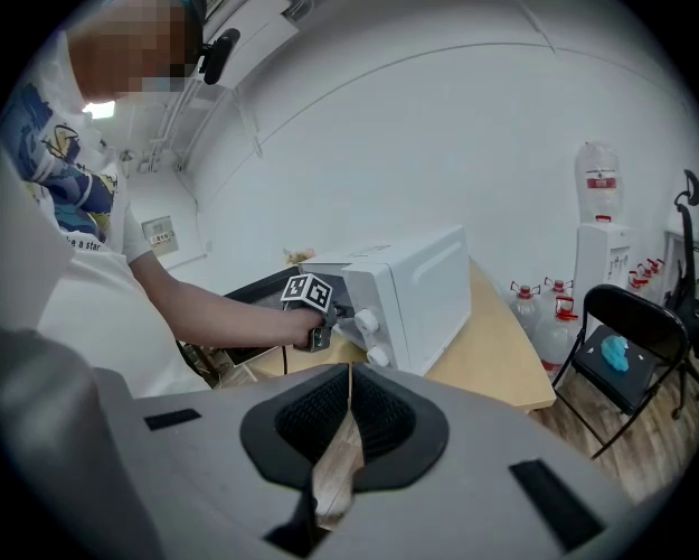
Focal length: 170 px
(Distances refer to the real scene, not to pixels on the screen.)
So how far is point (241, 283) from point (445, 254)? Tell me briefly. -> Roughly 227.4 centimeters in a straight line.
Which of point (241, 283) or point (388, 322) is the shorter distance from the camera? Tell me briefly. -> That would be point (388, 322).
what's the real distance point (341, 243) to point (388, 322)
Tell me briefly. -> Roughly 105.9 centimeters.
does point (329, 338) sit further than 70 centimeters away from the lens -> no
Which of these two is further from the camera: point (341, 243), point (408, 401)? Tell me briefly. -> That would be point (341, 243).
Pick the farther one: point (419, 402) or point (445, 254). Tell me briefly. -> The more distant is point (445, 254).
